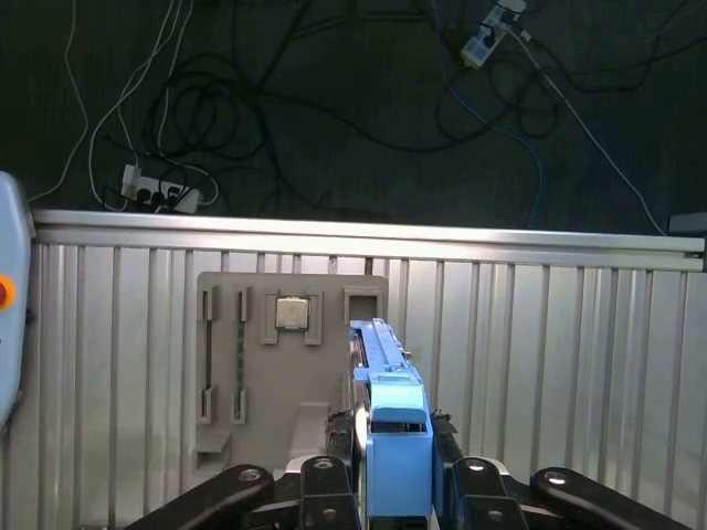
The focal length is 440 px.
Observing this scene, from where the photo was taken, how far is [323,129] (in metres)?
1.296

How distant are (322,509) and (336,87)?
52.61 inches

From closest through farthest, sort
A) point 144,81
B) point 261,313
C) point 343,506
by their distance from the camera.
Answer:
point 343,506, point 261,313, point 144,81

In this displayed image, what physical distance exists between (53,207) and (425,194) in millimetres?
1124

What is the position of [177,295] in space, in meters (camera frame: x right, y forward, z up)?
(-0.194, 0.481, -0.027)

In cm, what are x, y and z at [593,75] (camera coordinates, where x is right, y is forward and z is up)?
(72.0, 129.6, 58.4)

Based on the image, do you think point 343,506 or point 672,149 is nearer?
point 343,506

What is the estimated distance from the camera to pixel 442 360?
489 mm

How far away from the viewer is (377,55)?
50.53 inches

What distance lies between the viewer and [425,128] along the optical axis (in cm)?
129.9

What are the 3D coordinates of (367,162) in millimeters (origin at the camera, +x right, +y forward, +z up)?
(41, 1303, 321)

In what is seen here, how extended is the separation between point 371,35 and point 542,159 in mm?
629

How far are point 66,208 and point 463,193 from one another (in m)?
1.197

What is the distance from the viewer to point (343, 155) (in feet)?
4.269

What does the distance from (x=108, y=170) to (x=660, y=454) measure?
4.751ft

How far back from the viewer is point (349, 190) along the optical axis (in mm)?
1307

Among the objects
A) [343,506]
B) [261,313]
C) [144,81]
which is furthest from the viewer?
[144,81]

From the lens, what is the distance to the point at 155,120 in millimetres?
1298

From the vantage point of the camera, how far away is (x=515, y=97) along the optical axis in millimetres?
1296

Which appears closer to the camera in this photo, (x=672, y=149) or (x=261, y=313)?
(x=261, y=313)

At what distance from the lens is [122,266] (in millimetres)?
478

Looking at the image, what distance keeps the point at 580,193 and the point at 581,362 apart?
3.247 ft
